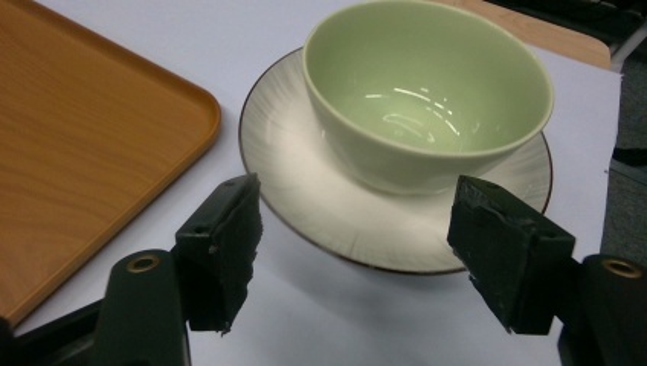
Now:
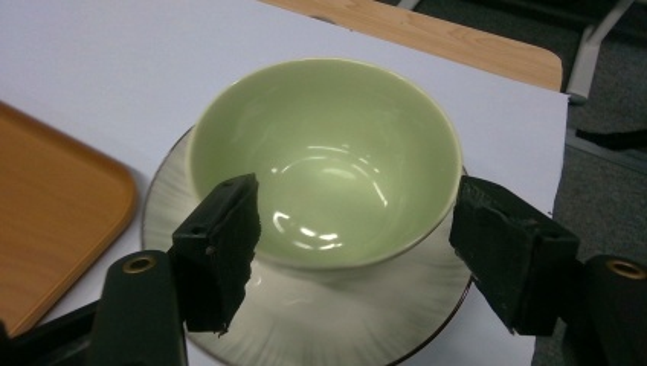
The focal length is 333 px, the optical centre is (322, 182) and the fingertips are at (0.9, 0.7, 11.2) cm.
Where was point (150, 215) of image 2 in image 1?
[245, 129]
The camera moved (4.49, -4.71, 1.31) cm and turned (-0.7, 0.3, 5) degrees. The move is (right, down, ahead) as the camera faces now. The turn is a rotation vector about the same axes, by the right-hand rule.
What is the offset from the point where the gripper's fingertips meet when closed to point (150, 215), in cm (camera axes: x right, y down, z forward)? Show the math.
Match in image 1: (245, 129)
Lens distortion: small
Without the rotation = (245, 129) rotated by (0.7, -0.3, -5) degrees = (238, 132)
Parallax in x = 238 − 150 = 88 px
Pixels from centre = 238 − 322 = -84 px
Depth = (focal length × move right − pixels from centre × move ahead) ÷ parallax = (333 × 4.49 − (-84) × 1.31) ÷ 88 = (1495.17 − (-110.04)) ÷ 88 = 1605.21 ÷ 88 = 18.2 cm
Right of the camera = (x − centre x) × depth ÷ focal length = (150 − 322) × 18.2 ÷ 333 = -9.4 cm
Down from the camera = (y − centre y) × depth ÷ focal length = (215 − 182) × 18.2 ÷ 333 = 1.8 cm
From the fingertips = (right, down, depth) − fingertips = (-9.4, 1.8, 18.2) − (0.9, 0.7, 11.2) = (-10.3, 1.1, 7.0) cm
Between the fingers? no
